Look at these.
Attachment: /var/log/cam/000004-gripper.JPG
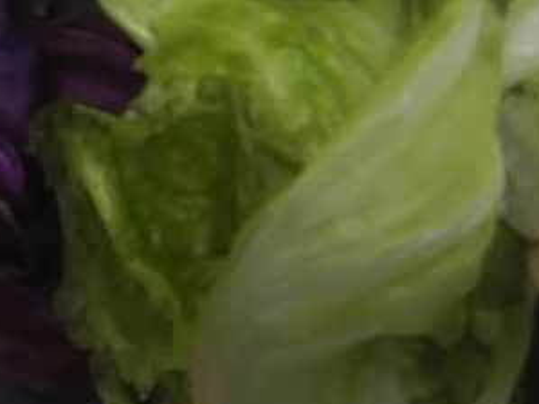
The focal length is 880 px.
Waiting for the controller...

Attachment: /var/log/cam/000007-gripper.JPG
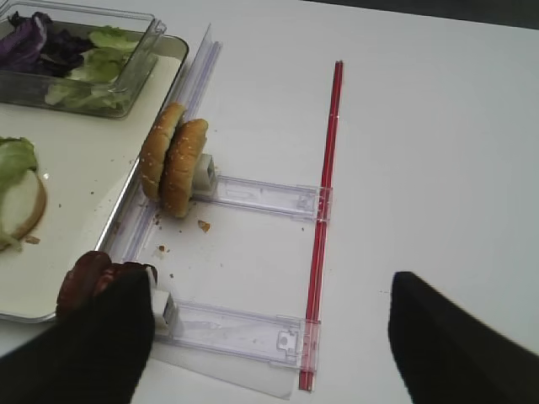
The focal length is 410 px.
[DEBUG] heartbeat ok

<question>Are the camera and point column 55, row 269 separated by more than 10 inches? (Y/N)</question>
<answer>Y</answer>
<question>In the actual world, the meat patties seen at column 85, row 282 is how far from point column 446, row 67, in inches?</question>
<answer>The distance is about 19.5 inches.</answer>
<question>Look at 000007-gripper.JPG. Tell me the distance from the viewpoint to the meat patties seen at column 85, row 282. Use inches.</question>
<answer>The camera is 10.8 inches from the meat patties seen at column 85, row 282.</answer>
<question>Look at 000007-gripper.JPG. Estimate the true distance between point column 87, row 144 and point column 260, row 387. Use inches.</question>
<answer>Close to 11.8 inches.</answer>
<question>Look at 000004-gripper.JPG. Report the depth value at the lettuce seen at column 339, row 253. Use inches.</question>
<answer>I'd say 4.4 inches.</answer>
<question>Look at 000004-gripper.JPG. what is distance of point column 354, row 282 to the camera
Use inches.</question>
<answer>Roughly 4.4 inches from the viewpoint.</answer>
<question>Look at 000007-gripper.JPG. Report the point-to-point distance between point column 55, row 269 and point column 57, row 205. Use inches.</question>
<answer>Straight line: 2.6 inches.</answer>
